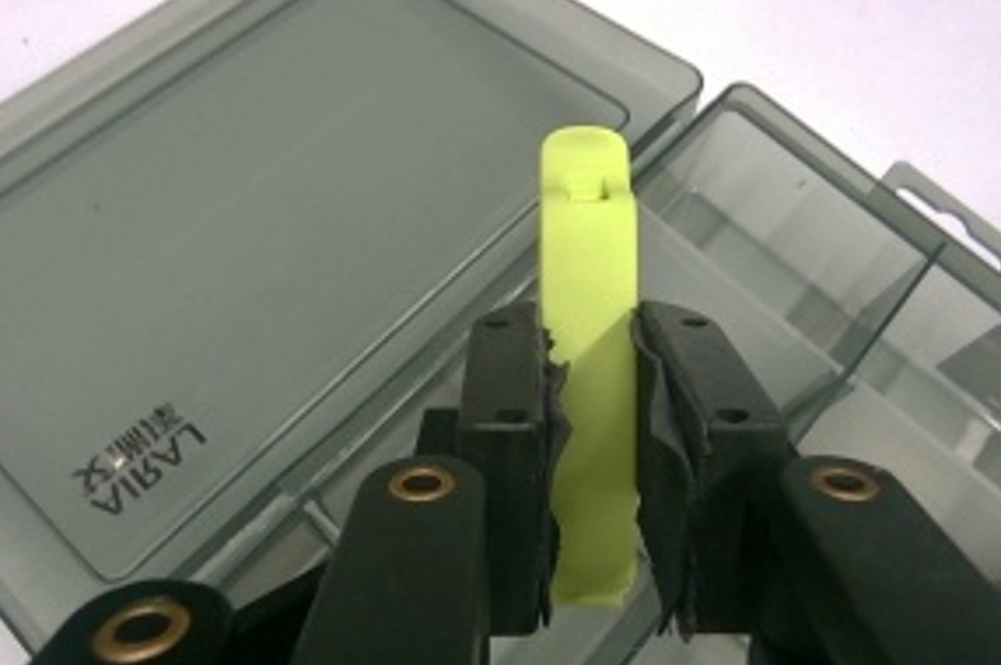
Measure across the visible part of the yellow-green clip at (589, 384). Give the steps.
Physical size ≈ 6.3 cm
Edge pixels: (589, 127), (589, 603)
Size in pixels = 603 - 127 = 476 px
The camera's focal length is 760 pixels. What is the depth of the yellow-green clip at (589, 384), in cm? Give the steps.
Distance from the camera = focal length * physical size / size in pixels = 760 * 6.3 / 476 = 10.1 cm
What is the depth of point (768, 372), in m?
0.177
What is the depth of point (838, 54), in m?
0.256
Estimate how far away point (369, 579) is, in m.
0.062
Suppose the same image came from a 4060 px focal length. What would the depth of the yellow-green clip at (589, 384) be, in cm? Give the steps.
Distance from the camera = focal length * physical size / size in pixels = 4060 * 6.3 / 476 = 53.7 cm
